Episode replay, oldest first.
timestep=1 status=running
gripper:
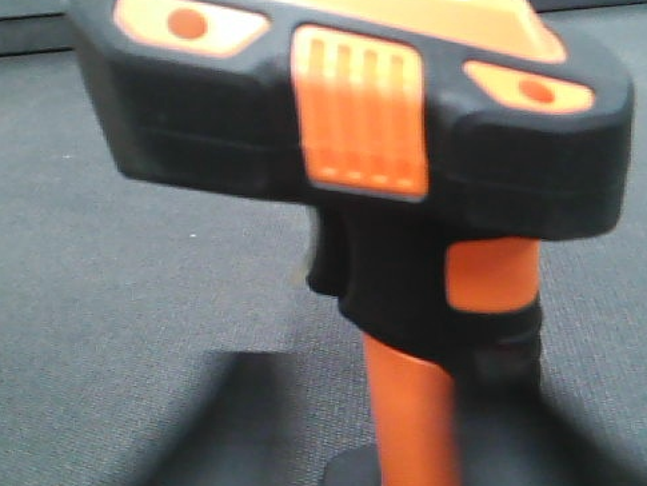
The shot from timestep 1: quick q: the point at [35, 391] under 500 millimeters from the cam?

Yes.

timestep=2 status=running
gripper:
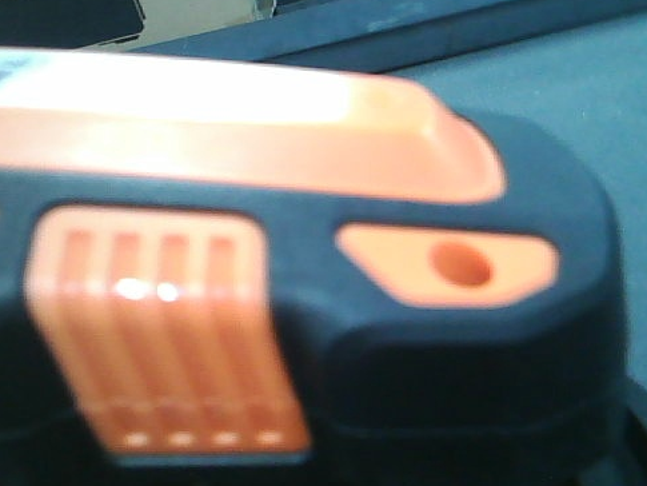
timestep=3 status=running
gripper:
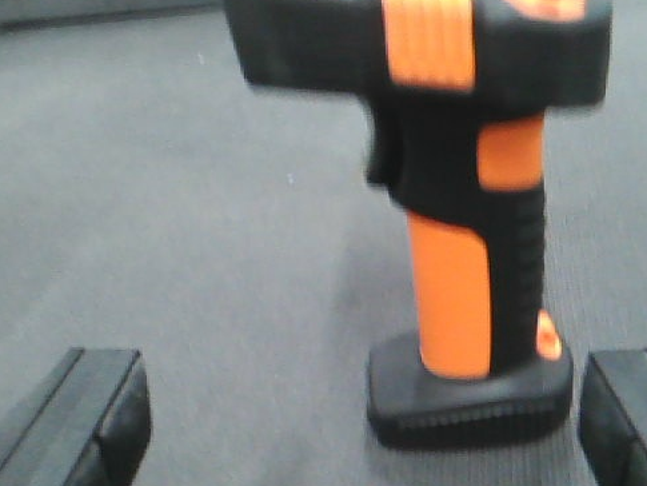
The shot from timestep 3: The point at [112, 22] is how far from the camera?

809 millimeters.

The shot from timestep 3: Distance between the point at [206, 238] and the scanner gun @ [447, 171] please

219 millimeters.

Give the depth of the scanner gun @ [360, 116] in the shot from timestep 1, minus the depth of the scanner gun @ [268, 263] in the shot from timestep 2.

56 millimeters.

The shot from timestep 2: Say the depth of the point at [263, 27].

662 millimeters.

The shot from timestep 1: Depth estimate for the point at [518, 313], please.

156 millimeters.

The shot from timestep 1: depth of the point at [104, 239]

403 millimeters.

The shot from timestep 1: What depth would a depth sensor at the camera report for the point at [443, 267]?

146 millimeters.

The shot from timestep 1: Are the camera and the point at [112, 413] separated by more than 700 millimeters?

No.

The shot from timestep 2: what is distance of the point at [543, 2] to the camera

626 millimeters.

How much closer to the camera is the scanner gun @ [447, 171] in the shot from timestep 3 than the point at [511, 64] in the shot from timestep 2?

412 millimeters.

